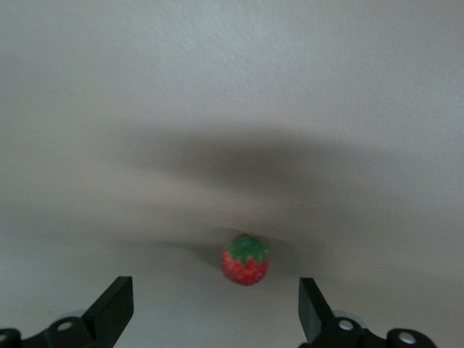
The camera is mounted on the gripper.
[request] Tell me the width of the red strawberry seen at (243, 257) in the real world.
A: 8 centimeters
B: 5 centimeters
C: 13 centimeters
D: 3 centimeters
[reply] D
[request] distance from camera to the red strawberry seen at (243, 257)?
A: 36 centimeters
B: 18 centimeters
C: 9 centimeters
[reply] B
